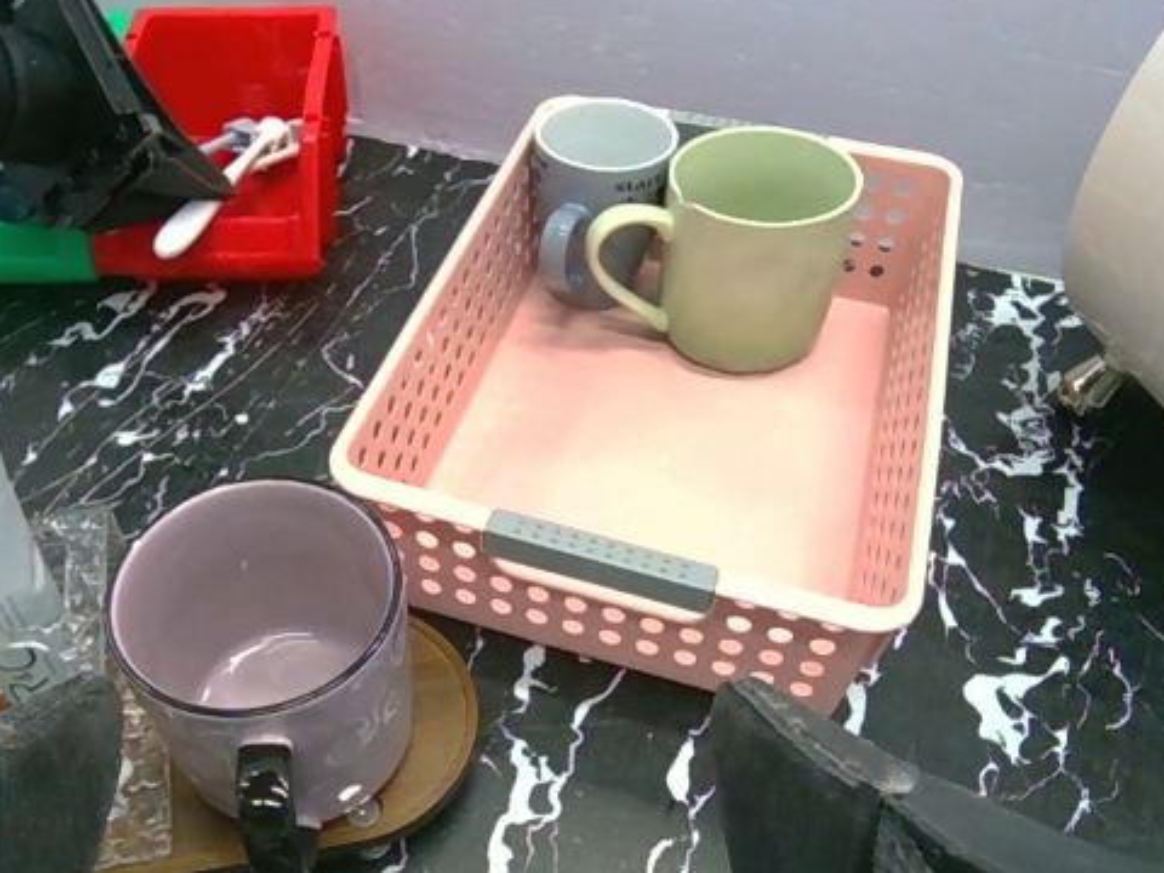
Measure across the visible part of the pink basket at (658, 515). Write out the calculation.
Real size ≈ 21.2 cm
Edges: (376, 375), (936, 437)
Size in pixels = √((936 − 376)² + (437 − 375)²) = 563 px
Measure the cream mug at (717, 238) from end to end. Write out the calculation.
Real size ≈ 11.0 cm
Edges: (612, 207), (840, 275)
Size in pixels = √((840 − 612)² + (275 − 207)²) = 238 px
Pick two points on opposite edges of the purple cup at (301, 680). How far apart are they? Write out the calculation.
Real size ≈ 11.2 cm
Edges: (194, 499), (370, 798)
Size in pixels = √((370 − 194)² + (798 − 499)²) = 347 px
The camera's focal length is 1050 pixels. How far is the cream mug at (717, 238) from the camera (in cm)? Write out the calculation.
Depth = focal length × real size / size in pixels = 1050 × 11.0 / 238 = 48.5 cm
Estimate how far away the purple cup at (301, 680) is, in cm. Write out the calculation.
Depth = focal length × real size / size in pixels = 1050 × 11.2 / 347 = 33.9 cm
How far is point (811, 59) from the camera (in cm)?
55.8
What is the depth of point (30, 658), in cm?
31.2
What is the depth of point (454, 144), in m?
0.665
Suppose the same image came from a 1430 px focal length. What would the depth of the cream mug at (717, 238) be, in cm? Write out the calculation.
Depth = focal length × real size / size in pixels = 1430 × 11.0 / 238 = 66.1 cm
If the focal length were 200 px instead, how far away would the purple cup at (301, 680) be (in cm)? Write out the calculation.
Depth = focal length × real size / size in pixels = 200 × 11.2 / 347 = 6.5 cm
